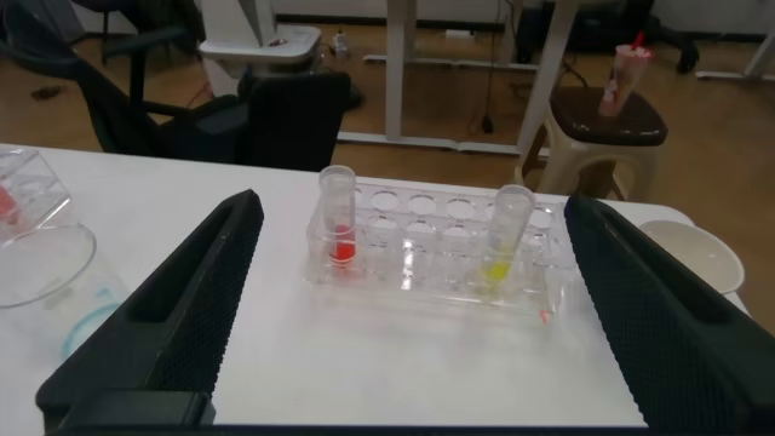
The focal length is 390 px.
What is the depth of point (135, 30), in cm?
275.9
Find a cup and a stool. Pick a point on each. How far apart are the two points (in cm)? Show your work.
Cup: at (631, 61), depth: about 99.7 cm
Stool: at (593, 139), depth: about 108.2 cm
Gap across the image: about 19.2 cm
Depth gap = 108.2 - 99.7 = 8.5 cm
Total distance = sqrt(gap across the image^2 + depth gap^2) = sqrt(19.2^2 + 8.5^2) = 21.0 cm
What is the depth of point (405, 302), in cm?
38.4
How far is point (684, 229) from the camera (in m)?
0.326
